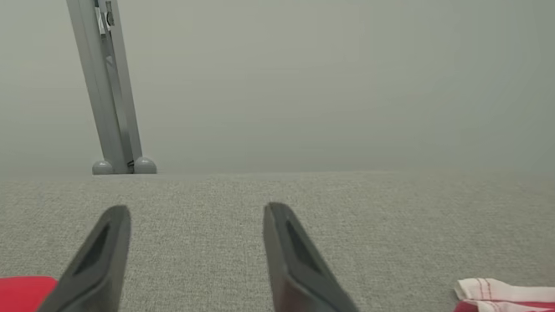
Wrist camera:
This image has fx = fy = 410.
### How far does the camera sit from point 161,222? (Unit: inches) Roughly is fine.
13

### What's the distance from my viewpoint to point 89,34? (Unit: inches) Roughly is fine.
24

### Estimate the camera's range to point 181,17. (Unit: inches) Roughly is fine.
24

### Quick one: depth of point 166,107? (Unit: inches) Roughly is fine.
27

